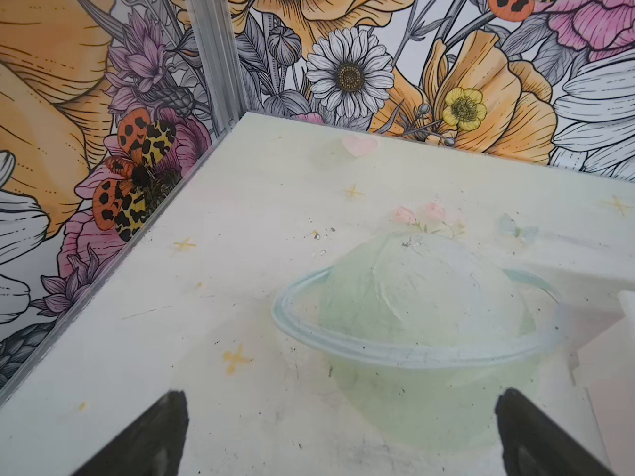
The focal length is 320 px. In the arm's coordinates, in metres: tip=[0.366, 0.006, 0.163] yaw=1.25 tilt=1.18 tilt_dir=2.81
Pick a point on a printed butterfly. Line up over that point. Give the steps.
Printed butterfly: at (124, 199)
Spot straight below the gripper: (340, 473)
Offset right in the picture ~ -0.250 m
Offset up in the picture ~ 0.239 m
Picture right, in the arm's axes = (cos(yaw), sin(yaw)) = (cos(1.25), sin(1.25)) = (0.315, 0.949)
Picture up, in the arm's axes = (-sin(yaw), cos(yaw)) = (-0.949, 0.315)
Move = offset right * picture right + offset up * picture up = -0.250 * (0.315, 0.949) + 0.239 * (-0.949, 0.315) = (-0.306, -0.162) m
New position = tip + move = (0.366, 0.006) + (-0.306, -0.162) = (0.060, -0.156) m
Length of the move = sqrt((-0.306)**2 + (-0.162)**2) = 0.346 m
Lined up before the move (within 0.02 m)? 0.346 >= 0.02, so no
